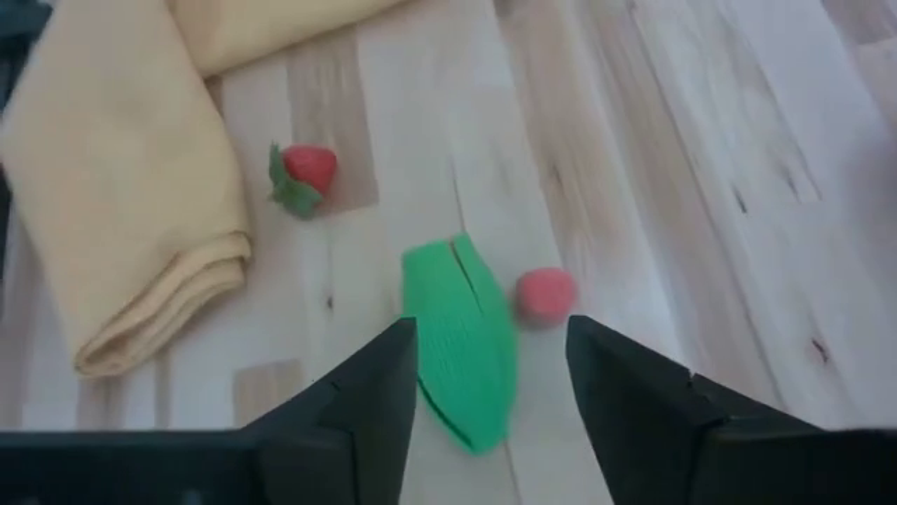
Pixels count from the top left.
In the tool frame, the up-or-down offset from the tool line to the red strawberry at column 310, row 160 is 1.9 cm up.
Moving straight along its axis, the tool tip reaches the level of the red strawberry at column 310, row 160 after 14.2 cm.
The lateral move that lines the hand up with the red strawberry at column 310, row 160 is 8.3 cm to the left.
